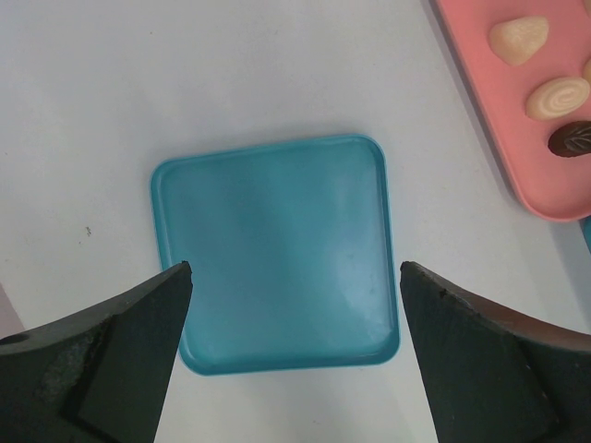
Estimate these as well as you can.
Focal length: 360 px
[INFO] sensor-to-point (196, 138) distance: 286 millimeters
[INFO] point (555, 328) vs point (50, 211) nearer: point (555, 328)
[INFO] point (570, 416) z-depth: 60 millimeters
